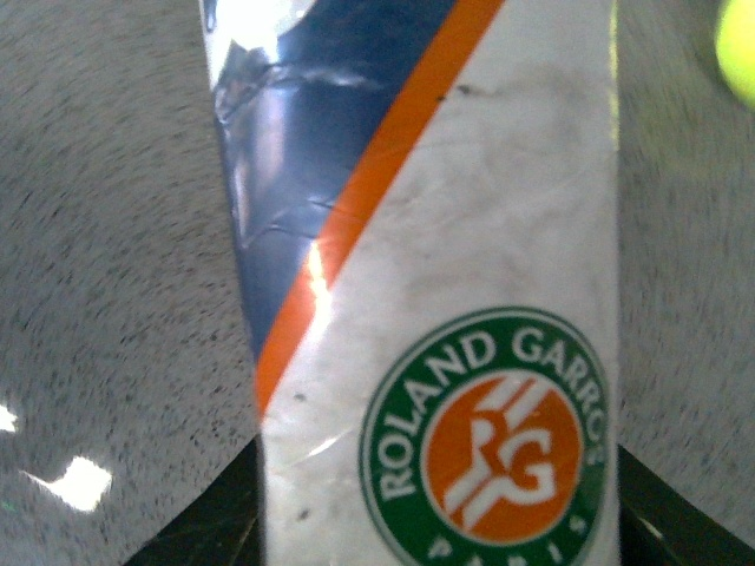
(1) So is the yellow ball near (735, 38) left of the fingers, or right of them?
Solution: Right.
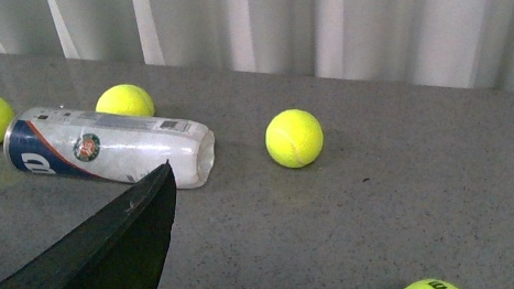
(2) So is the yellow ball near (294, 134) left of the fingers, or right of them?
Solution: Left.
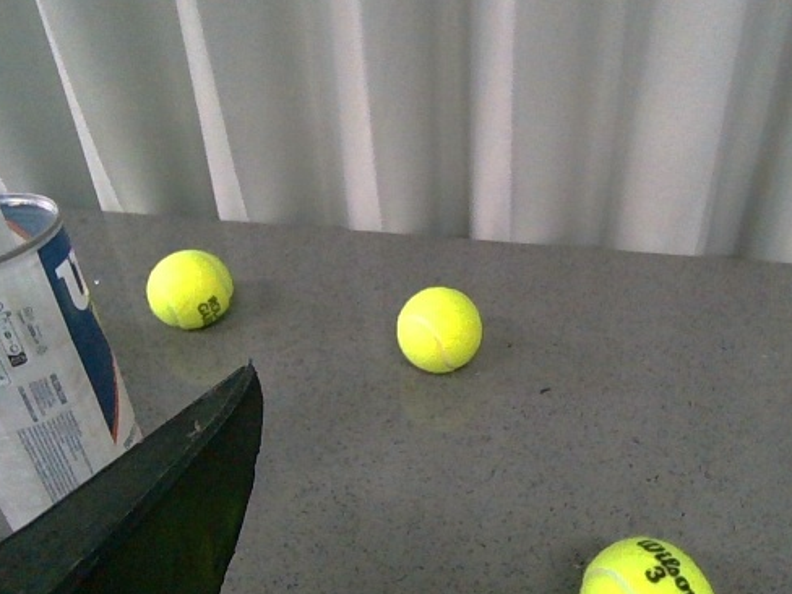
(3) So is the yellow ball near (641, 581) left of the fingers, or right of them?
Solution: Right.
